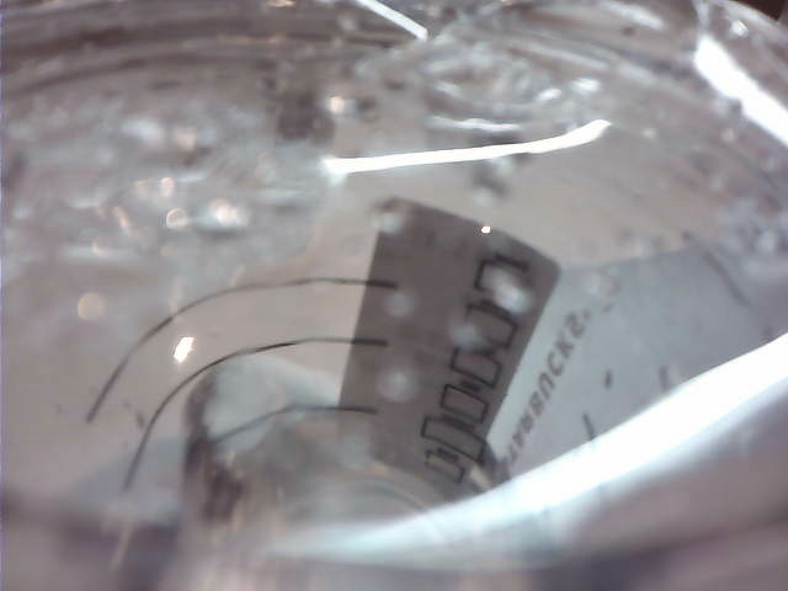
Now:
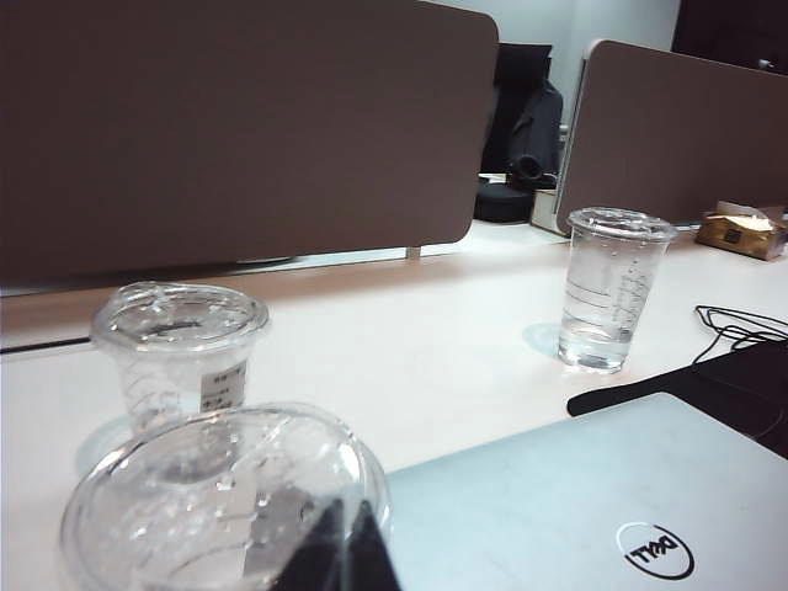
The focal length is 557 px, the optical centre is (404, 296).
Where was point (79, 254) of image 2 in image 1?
out of view
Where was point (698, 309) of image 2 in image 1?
out of view
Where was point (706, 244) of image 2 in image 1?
out of view
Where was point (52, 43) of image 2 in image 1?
out of view
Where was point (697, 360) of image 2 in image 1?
out of view
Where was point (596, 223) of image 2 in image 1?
out of view
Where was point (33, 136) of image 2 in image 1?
out of view
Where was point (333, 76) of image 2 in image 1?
out of view
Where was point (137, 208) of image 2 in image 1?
out of view
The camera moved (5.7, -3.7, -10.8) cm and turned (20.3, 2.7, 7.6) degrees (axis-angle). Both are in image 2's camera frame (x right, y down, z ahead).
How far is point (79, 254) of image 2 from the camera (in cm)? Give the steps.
Match in image 1: out of view, so can't triangulate
Estimated depth ≈ 60.0 cm
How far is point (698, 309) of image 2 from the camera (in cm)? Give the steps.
Match in image 1: out of view, so can't triangulate
Estimated depth ≈ 77.9 cm
